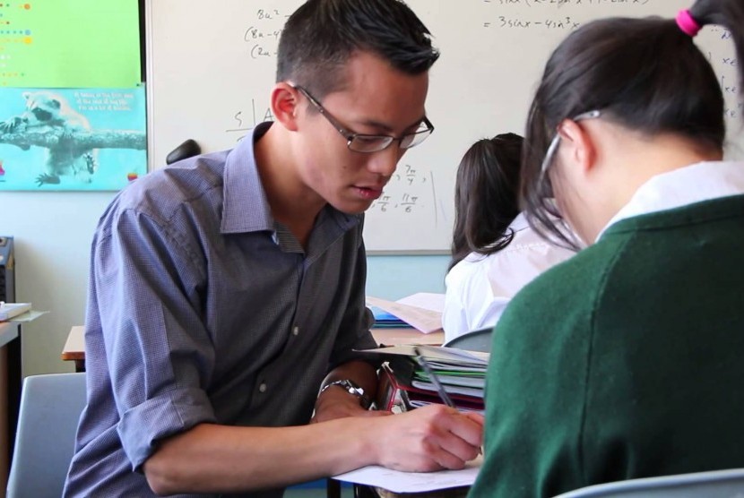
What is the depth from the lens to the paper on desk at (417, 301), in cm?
272.5
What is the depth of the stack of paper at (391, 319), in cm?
245.7
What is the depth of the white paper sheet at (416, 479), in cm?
100.8
